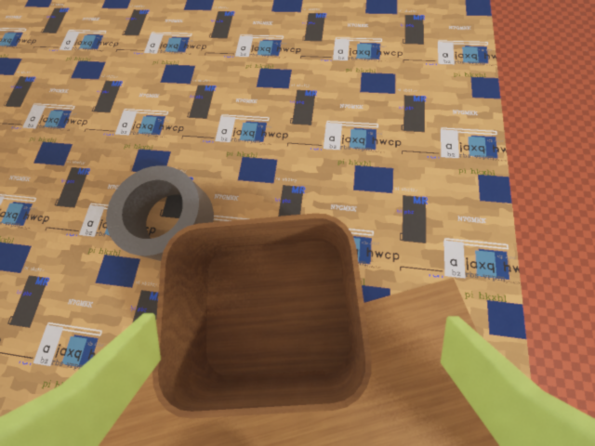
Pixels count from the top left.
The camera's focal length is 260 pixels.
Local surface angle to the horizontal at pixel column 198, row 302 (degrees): 90
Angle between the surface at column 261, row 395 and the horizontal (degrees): 90
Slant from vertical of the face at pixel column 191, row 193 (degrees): 90
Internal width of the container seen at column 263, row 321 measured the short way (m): 0.149
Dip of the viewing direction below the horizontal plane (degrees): 73
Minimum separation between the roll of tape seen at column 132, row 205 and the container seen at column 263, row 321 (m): 0.022
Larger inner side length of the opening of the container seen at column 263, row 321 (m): 0.169
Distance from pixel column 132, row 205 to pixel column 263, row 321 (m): 0.222
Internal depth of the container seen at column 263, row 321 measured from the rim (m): 0.099
